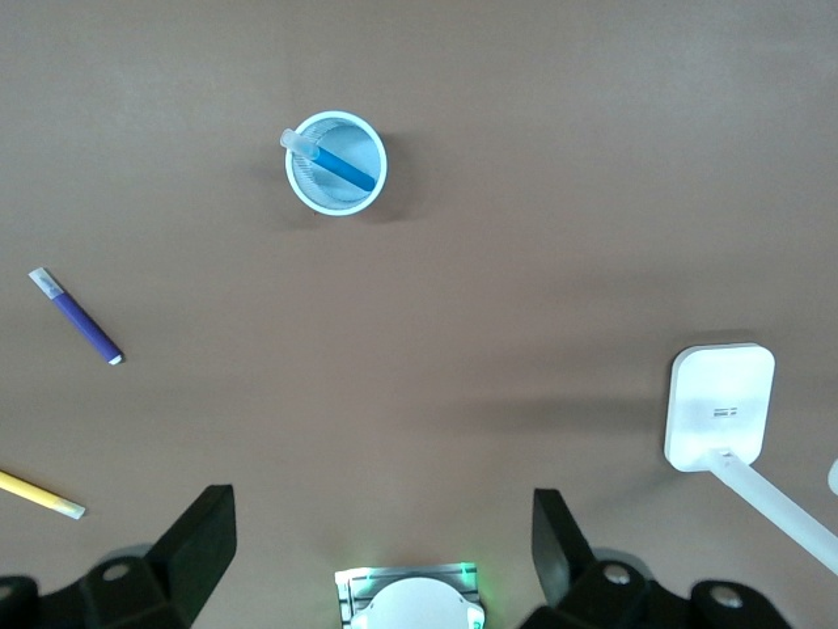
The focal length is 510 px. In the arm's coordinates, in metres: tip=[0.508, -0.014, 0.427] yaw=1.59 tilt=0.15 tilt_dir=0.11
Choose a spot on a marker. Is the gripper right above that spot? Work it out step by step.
Marker: at (343, 167)
Spot straight below the gripper: (403, 272)
Error right in the image ≈ -0.055 m
Error up in the image ≈ 0.114 m
Image right, in the arm's axes = (cos(yaw), sin(yaw)) = (cos(1.59), sin(1.59)) = (-0.019, 1.000)
Image up, in the arm's axes = (-sin(yaw), cos(yaw)) = (-1.000, -0.019)
Move = error right · image right + error up · image up = -0.055 · (-0.019, 1.000) + 0.114 · (-1.000, -0.019) = (-0.113, -0.057) m
New position = tip + move = (0.508, -0.014) + (-0.113, -0.057) = (0.395, -0.071) m
Length of the move = √((-0.113)² + (-0.057)²) = 0.127 m
Lined up (within 0.02 m)? 0.127 ≥ 0.02, so no
